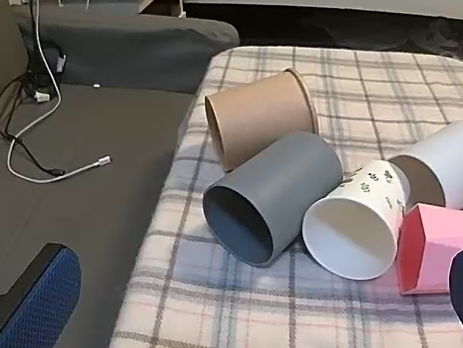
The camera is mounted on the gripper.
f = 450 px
Which of the tan cup near <253, 116> and the dark grey cup near <302, 162> is at the greater distance from the camera? The tan cup
For the dark grey cup near <302, 162>, is its width over 10 cm? (yes/no) No
What is the true length of the dark grey cup near <302, 162>, not its size in pixels? Roughly 11.6 cm
